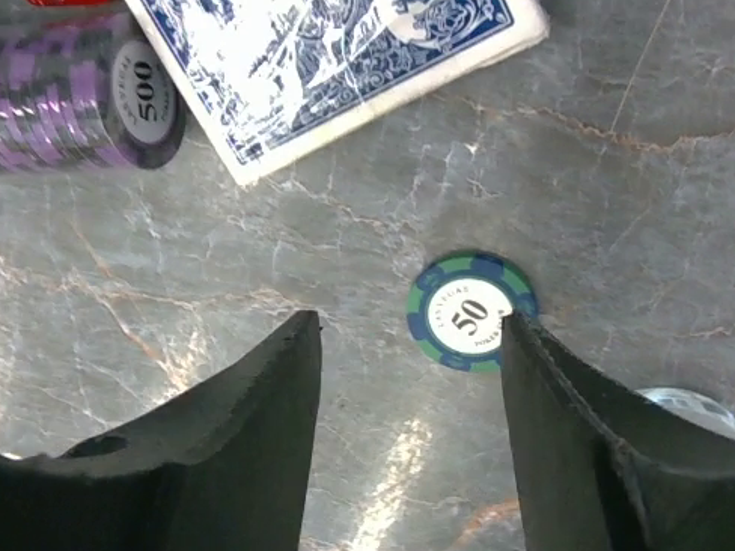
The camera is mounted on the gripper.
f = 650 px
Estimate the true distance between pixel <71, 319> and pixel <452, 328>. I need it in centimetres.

13.6

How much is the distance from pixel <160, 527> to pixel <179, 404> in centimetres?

3.6

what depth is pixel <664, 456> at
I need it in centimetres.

6.5

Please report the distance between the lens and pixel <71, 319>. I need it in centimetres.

23.8

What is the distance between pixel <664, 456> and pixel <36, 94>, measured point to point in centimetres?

15.5

